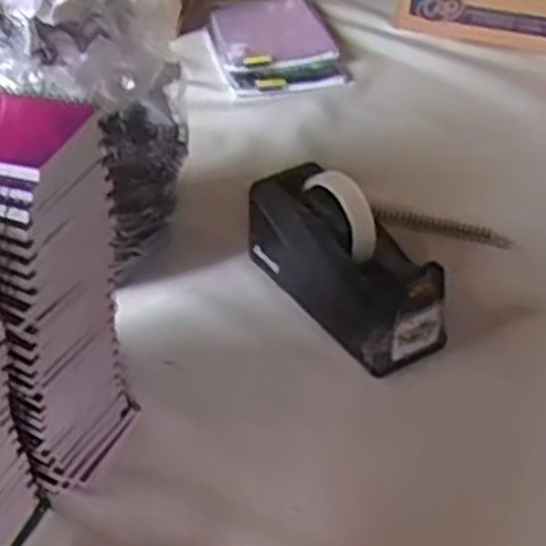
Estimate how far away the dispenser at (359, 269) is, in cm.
71.9
